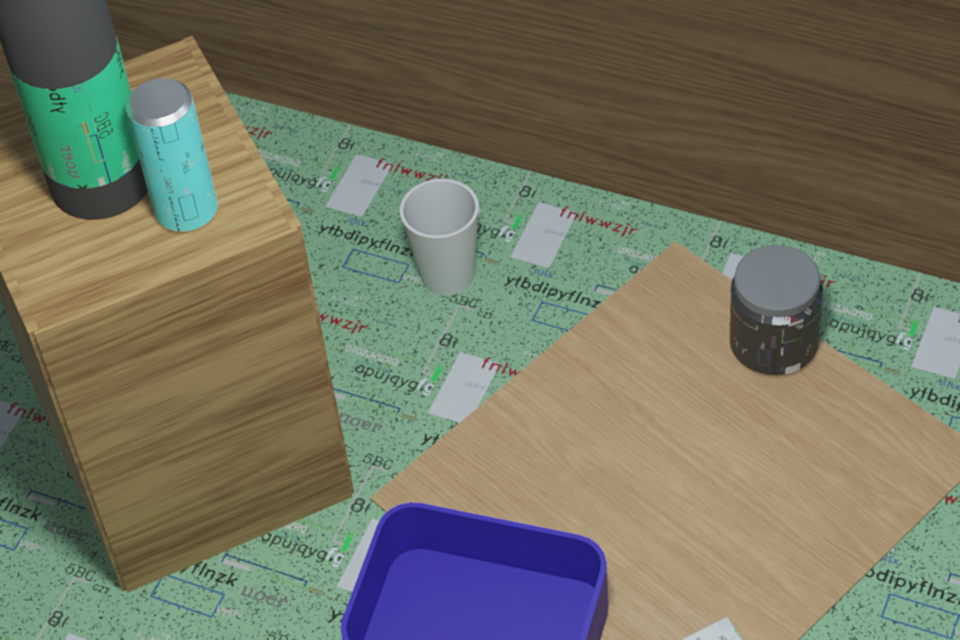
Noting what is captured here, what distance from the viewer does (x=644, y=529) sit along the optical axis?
2.108 metres

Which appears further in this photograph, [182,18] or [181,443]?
[182,18]

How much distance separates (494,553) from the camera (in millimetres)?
2078

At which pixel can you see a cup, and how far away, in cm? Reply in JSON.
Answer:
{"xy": [442, 233], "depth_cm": 231.6}

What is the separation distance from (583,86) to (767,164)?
1.135ft

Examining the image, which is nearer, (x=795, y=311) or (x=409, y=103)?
(x=795, y=311)

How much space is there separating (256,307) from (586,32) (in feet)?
6.472

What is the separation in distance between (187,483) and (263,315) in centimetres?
20.8

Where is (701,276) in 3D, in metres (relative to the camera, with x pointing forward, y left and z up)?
(2.296, -0.227, 0.045)

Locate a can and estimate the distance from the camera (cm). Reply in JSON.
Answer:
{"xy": [172, 154], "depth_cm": 178.5}

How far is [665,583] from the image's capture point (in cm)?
206.9

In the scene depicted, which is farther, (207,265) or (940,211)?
(940,211)

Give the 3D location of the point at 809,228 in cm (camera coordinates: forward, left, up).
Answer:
(347.3, -51.0, 14.2)

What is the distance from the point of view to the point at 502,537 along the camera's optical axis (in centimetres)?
205.3

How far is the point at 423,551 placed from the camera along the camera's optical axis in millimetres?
2106

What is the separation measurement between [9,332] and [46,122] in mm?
572

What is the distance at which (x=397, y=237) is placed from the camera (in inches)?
93.01

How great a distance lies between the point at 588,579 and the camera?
2.065 m

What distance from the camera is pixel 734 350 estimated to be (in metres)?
2.215
